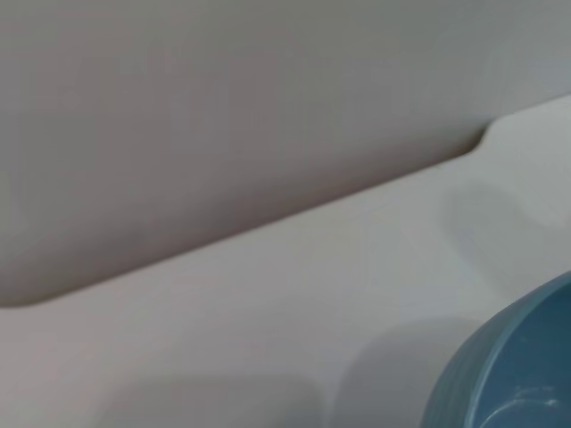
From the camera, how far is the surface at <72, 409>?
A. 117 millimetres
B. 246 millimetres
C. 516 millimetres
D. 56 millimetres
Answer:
B
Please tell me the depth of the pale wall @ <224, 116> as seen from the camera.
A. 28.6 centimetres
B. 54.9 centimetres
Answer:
A
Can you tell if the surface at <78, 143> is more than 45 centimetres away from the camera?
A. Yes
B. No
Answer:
B
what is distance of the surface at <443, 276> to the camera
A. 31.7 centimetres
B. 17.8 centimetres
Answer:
A
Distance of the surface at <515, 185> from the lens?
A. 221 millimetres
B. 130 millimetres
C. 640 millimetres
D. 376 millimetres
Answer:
D
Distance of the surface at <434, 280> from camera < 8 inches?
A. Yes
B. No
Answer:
B
